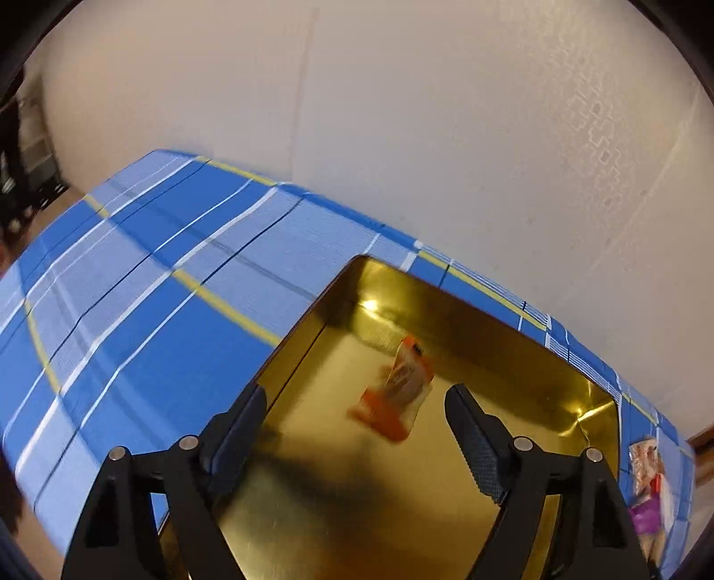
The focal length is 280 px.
Input: Which of the two, point (x=403, y=84) or the blurred orange-ended wrapped snack at (x=397, y=393), is further from the camera? Return JSON.
Output: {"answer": "point (x=403, y=84)"}
Input: Which of the two, point (x=167, y=308) or point (x=278, y=506), is further from the camera? Return JSON.
Output: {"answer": "point (x=167, y=308)"}
Input: Which of the two, point (x=180, y=298) or point (x=459, y=182), is further from the camera? Return JSON.
Output: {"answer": "point (x=459, y=182)"}
